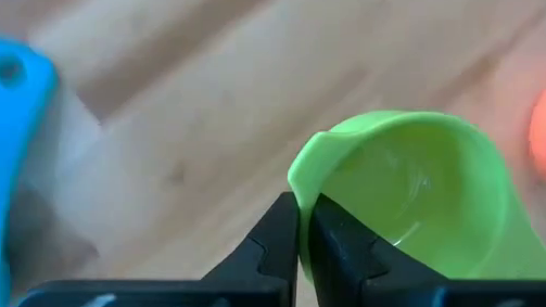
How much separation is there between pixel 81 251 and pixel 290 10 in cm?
14.7

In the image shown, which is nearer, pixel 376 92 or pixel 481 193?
pixel 481 193

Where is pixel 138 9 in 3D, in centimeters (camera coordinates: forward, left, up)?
(14.7, 5.7, 6.1)

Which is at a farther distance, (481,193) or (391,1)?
(391,1)

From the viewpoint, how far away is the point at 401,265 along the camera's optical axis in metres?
0.06

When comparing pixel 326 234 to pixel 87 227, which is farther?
pixel 87 227

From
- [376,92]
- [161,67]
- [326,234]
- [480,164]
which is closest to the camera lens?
[326,234]

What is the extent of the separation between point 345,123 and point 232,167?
0.197 ft

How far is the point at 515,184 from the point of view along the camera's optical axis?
210 mm

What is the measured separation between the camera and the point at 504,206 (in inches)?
4.29

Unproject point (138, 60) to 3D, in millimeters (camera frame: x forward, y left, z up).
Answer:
(151, 58, 40)

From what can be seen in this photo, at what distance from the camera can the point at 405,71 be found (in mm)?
180

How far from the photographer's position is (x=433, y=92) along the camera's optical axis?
186 mm

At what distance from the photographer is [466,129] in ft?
0.35

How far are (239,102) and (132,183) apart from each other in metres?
0.06

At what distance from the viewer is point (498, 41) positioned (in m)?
0.19

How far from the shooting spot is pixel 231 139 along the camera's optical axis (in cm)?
16.7

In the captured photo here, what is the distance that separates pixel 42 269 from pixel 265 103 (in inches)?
4.99

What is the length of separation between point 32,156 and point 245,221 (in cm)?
9.9

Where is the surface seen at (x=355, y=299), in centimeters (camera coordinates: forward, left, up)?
(6.3, -1.5, -2.6)

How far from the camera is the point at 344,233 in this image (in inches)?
3.03

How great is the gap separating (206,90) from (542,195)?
213mm

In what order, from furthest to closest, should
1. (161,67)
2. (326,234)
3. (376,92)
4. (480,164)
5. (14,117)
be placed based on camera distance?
(376,92), (161,67), (14,117), (480,164), (326,234)
